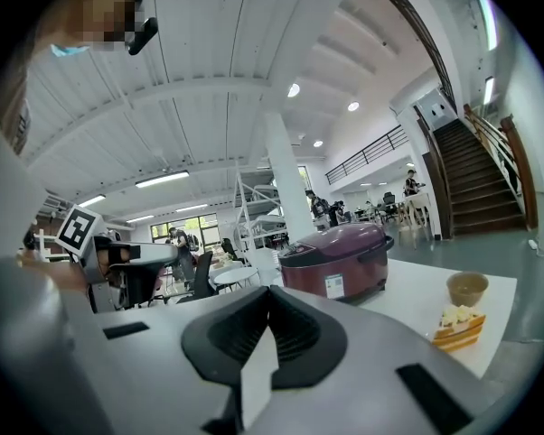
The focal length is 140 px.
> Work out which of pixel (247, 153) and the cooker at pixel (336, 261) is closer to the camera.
The cooker at pixel (336, 261).
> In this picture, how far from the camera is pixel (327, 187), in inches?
313.9 inches.
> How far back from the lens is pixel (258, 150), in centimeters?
259.7 centimeters.
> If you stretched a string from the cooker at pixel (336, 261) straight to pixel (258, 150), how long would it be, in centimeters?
275.4 centimeters.
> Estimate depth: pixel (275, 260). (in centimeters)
199.3 centimeters.
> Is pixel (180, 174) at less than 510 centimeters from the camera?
Yes.
